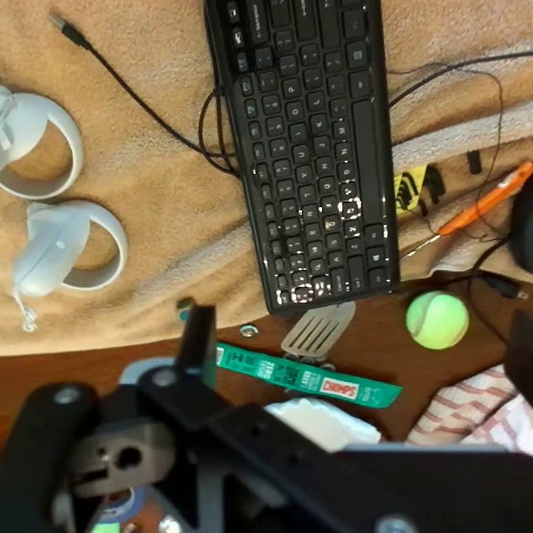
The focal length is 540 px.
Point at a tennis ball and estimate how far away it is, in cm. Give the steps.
Position in the image: (437, 320)
Endpoints: (406, 313), (468, 328)
Size in the image = √((468 - 406)² + (328 - 313)²) = 64 px
Physical size ≈ 6.6 cm
Distance = focal length × physical size / size in the image = 540 × 6.6 / 64 = 55.7 cm
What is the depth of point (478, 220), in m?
0.552
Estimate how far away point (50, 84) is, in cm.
48.2
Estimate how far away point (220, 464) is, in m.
0.092
